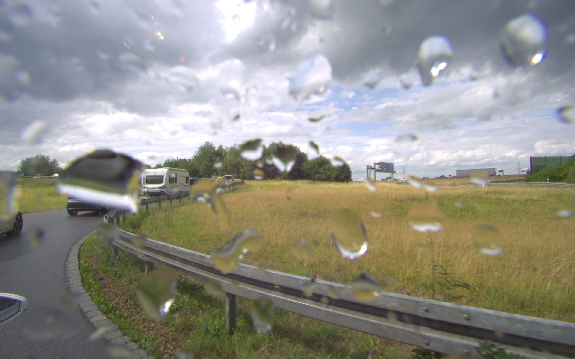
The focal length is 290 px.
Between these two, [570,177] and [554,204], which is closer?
[554,204]

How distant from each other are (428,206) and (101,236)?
2063 centimetres

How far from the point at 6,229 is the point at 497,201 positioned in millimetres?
28255

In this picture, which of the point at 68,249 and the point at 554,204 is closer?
the point at 68,249

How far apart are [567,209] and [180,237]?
23.5m

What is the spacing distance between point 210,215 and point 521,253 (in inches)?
454

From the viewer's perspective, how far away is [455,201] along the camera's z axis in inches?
879

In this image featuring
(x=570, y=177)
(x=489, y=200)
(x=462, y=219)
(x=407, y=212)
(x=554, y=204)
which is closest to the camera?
(x=462, y=219)

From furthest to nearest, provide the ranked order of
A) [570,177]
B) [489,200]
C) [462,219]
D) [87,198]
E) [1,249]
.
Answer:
[570,177] → [489,200] → [462,219] → [87,198] → [1,249]

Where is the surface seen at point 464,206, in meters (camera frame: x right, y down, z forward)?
(11.23, 1.32, 18.65)

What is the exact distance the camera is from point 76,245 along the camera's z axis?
7.62 m

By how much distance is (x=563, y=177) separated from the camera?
6011 centimetres

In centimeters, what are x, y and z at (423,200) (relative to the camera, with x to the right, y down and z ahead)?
(1087, 121, 2353)

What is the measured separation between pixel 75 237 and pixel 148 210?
17.9 feet

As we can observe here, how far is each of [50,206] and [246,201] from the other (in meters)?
12.7

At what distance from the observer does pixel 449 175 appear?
240 ft

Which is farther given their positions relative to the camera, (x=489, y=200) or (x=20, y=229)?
(x=489, y=200)

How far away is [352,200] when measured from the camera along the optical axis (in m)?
23.5

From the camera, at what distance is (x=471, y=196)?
25.5 meters

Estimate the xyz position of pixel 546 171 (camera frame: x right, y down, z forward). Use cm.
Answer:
(5468, -271, 6202)

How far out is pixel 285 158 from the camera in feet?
257

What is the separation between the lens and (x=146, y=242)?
7.99 meters

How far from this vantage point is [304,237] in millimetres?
9305
